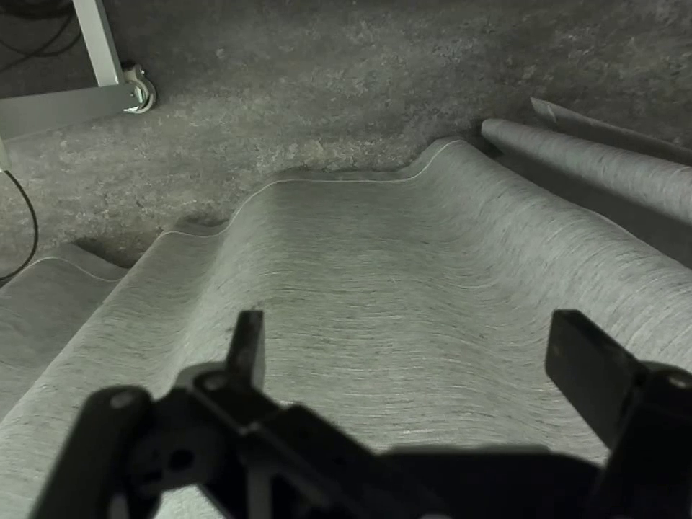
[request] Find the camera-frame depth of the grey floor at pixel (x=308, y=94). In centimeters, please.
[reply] 130.9 cm, roughly.
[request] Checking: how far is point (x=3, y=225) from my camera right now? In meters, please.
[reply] Looks like 1.386 m.
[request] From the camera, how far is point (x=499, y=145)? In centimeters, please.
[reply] Roughly 128.5 cm.
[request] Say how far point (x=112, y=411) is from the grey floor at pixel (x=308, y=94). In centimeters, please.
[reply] Somewhere around 128.8 cm.
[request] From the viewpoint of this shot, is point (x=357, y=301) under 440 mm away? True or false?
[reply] False.
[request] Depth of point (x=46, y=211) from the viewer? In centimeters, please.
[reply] It's about 137.7 cm away.
